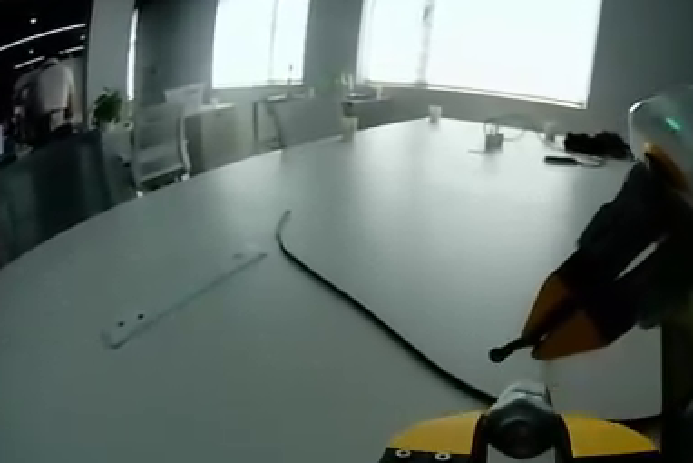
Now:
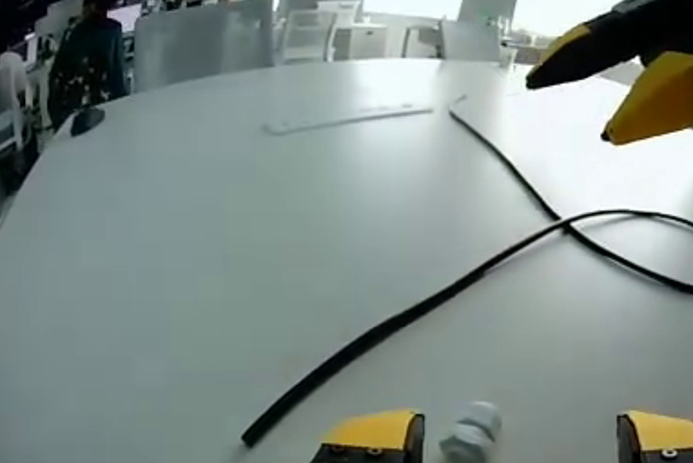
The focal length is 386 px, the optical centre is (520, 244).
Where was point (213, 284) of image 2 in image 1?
out of view
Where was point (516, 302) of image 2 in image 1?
out of view
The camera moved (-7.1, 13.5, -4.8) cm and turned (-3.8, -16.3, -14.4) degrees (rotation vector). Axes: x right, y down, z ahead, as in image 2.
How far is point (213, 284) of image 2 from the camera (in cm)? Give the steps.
Same point in image 1: out of view, so can't triangulate
Depth: about 19.9 cm
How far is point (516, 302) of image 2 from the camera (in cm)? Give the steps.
Same point in image 1: out of view, so can't triangulate
Depth: about 26.4 cm
